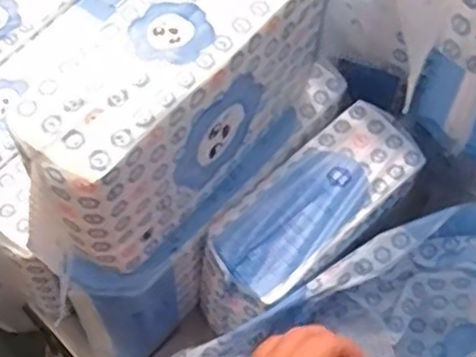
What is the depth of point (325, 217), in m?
0.630
